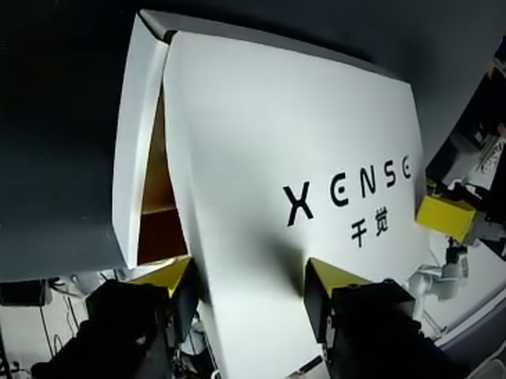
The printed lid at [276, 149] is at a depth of 0.12 m.
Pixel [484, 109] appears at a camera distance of 2.77 m.
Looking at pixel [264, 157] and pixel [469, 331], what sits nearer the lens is pixel [264, 157].
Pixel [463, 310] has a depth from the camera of 3.79 m.
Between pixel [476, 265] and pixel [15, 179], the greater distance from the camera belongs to pixel [476, 265].
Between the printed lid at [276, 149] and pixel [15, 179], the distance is 0.14 m.
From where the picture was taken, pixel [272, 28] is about 0.15 m away.
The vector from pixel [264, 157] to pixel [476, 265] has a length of 5.19 m.
